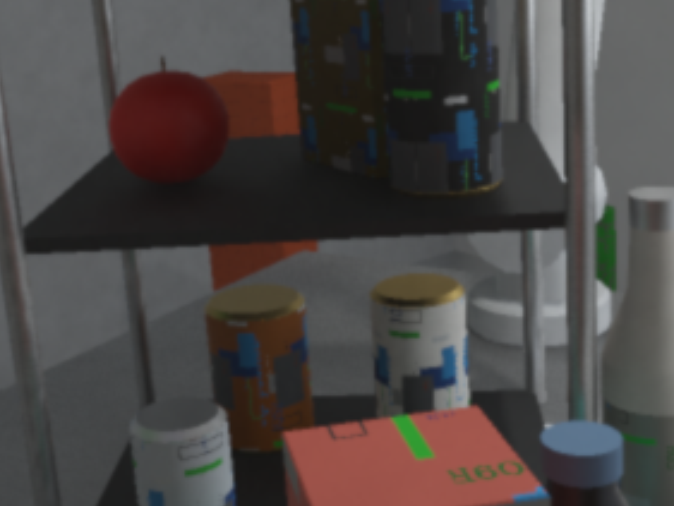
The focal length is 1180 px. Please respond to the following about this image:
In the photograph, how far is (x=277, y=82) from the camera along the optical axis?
2059mm

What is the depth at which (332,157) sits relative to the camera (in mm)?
776

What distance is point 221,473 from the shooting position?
636 mm

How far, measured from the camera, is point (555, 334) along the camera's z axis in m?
1.058

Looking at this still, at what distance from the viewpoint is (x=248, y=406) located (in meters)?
0.853

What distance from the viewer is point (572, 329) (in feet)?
2.131

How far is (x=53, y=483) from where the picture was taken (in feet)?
2.282

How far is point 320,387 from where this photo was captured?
1011 millimetres

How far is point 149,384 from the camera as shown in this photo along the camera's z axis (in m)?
0.963

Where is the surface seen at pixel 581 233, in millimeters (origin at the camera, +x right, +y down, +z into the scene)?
(128, -10, 631)
